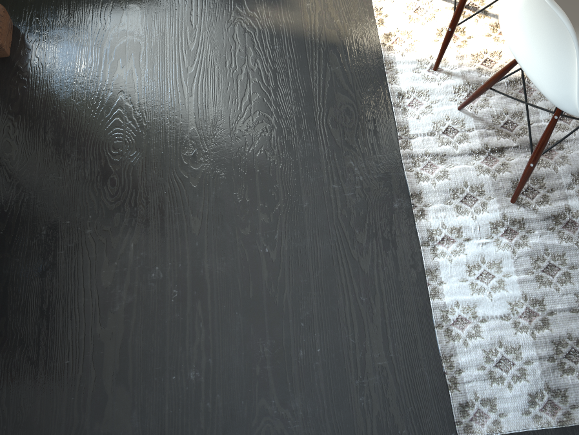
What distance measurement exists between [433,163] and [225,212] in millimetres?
715

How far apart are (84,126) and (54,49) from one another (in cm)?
40

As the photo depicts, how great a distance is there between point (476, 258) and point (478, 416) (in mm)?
468

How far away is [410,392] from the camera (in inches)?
63.7

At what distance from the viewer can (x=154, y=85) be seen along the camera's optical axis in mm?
2156

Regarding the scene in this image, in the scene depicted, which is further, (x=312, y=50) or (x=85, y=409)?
(x=312, y=50)

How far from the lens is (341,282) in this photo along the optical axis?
1774 millimetres

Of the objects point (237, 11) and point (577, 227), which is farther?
point (237, 11)

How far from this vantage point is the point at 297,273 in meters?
1.80

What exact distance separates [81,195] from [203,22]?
0.83 metres

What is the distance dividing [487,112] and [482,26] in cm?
38

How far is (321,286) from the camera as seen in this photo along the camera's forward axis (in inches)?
69.9

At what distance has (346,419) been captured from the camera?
5.27ft

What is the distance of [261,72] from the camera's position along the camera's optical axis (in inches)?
84.2

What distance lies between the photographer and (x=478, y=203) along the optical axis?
1837mm

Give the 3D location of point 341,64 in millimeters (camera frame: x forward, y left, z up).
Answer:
(2123, -194, 564)

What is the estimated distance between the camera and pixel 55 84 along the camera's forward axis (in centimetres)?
220

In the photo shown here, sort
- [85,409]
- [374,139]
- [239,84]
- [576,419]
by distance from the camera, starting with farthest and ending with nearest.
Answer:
[239,84], [374,139], [85,409], [576,419]

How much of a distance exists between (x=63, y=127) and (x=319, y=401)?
1336mm

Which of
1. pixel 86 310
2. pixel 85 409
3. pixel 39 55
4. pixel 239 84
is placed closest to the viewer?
pixel 85 409

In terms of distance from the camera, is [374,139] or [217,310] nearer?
[217,310]

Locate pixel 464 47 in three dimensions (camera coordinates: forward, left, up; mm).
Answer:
(2099, -644, 625)

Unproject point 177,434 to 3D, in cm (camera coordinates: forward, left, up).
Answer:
(163, 32, -62)
